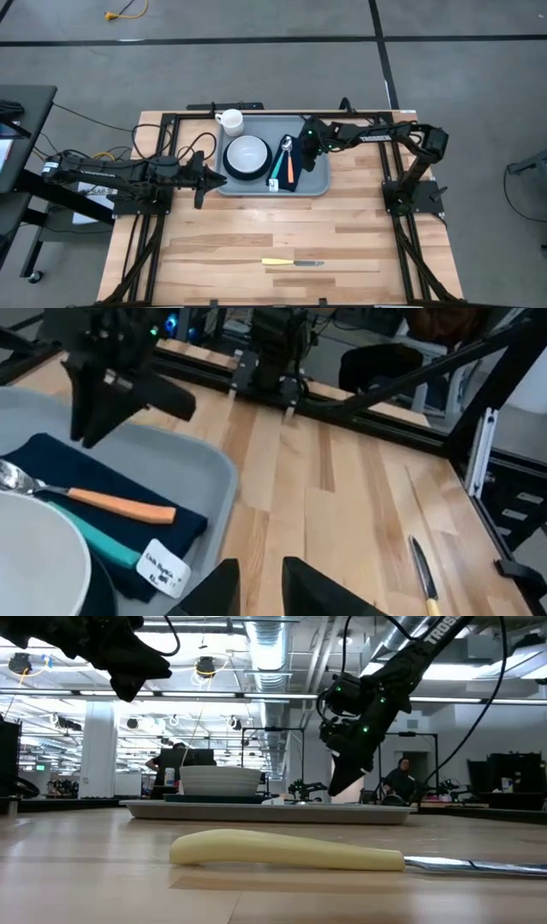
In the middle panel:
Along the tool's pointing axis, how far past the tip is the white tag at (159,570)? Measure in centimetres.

20.5 cm

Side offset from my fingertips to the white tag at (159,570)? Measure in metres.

left by 0.074 m

